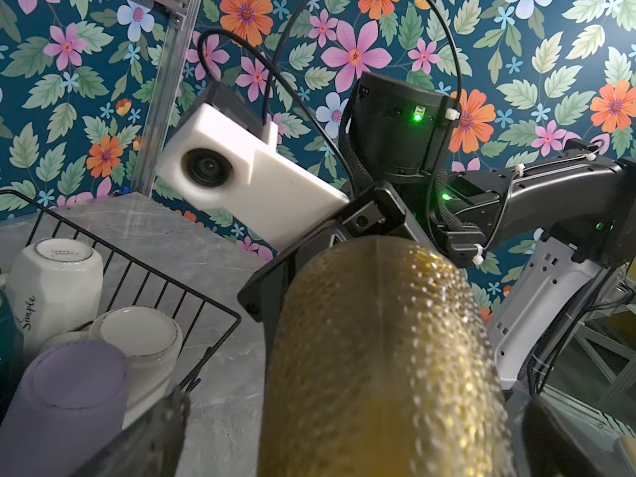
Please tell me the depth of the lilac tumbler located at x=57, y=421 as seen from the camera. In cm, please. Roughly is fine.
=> approx. 24 cm
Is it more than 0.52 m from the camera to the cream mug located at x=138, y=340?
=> no
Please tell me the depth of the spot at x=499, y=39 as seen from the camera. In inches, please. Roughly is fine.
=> approx. 24 in
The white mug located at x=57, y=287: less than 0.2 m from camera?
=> no
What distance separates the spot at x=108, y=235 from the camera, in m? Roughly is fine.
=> approx. 0.66 m
